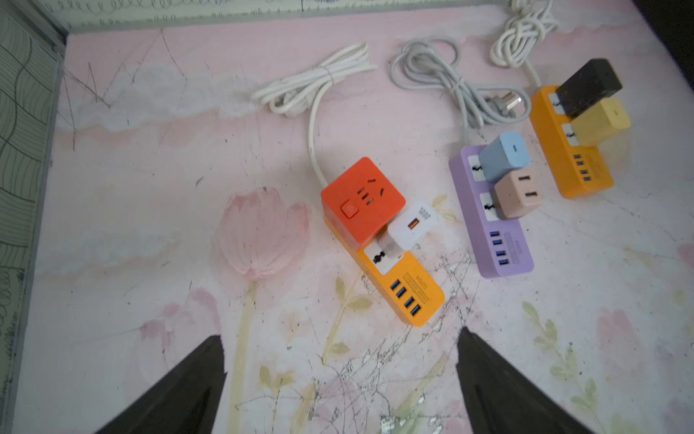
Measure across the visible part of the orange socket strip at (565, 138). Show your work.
Physical span ≈ 16.0 cm
Edge pixels: (544, 87), (590, 195)
Apparent span = √((590 − 544)² + (195 − 87)²) = 117 px
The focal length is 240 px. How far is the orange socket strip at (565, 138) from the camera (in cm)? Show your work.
Depth = focal length × physical span / apparent span = 240 × 16.0 / 117 = 32.8 cm
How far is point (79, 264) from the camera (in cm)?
27.4
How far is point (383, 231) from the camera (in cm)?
24.9
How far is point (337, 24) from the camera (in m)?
0.406
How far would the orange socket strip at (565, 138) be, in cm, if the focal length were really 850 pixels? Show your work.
Depth = focal length × physical span / apparent span = 850 × 16.0 / 117 = 116.2 cm
